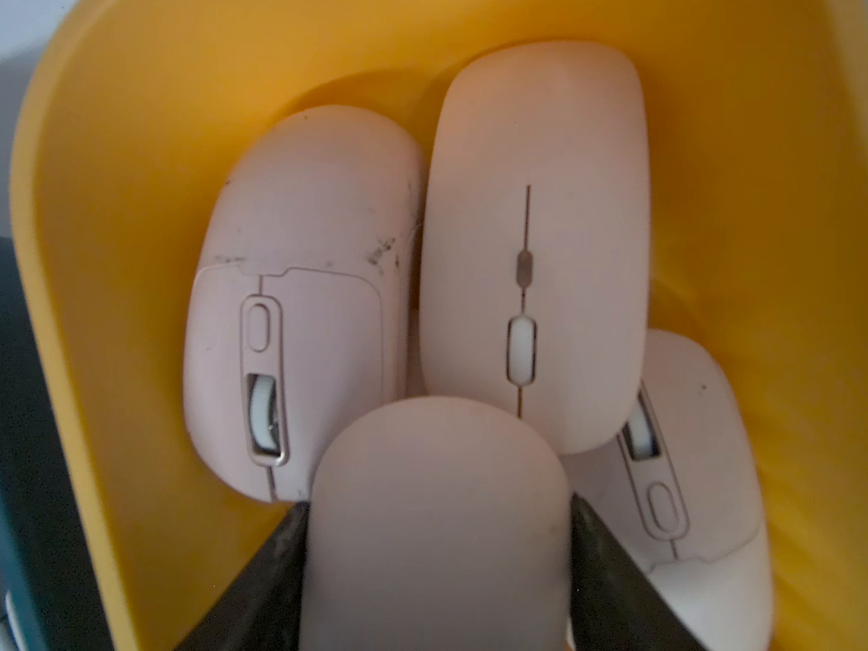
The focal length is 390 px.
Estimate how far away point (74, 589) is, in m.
0.093
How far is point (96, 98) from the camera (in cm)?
8.7
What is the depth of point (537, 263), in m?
0.094
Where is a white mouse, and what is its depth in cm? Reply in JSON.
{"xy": [296, 330], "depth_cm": 9.1}
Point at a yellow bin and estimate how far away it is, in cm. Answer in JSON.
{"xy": [206, 40], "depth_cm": 9.0}
